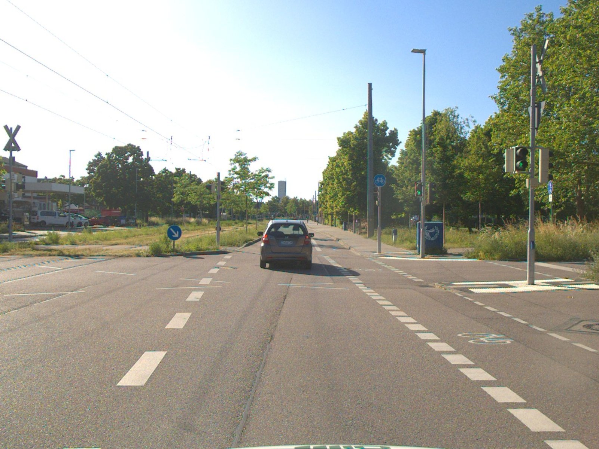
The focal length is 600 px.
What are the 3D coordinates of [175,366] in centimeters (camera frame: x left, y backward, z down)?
(131, -638, 142)

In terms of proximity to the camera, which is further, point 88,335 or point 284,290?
point 284,290

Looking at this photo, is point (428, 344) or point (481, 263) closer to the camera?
point (428, 344)

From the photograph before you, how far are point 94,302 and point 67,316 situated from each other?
1490 mm

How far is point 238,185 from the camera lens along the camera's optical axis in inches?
1766

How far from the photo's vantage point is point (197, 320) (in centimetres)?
923

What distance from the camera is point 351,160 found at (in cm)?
5540

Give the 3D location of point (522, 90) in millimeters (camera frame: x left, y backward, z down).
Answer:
(-15050, -40394, -8614)

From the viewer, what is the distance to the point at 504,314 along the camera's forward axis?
10.2 m

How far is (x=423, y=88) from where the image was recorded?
86.5 ft

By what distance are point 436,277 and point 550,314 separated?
7132 millimetres

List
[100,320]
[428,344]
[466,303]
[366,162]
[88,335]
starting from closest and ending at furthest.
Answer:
[428,344]
[88,335]
[100,320]
[466,303]
[366,162]

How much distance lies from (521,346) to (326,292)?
20.4ft

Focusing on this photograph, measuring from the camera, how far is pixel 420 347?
7.53 metres

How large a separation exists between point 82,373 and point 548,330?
20.6ft

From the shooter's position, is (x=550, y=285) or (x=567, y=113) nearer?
(x=550, y=285)

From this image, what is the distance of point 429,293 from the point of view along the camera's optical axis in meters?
13.2

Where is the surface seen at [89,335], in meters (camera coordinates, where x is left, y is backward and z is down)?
(2.78, -8.06, 1.40)

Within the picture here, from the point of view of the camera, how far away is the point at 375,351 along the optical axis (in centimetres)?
718

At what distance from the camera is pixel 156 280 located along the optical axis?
15.1m

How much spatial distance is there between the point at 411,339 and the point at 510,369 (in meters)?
1.80

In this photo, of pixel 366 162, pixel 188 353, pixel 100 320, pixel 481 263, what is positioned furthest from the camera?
pixel 366 162

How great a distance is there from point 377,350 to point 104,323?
433cm
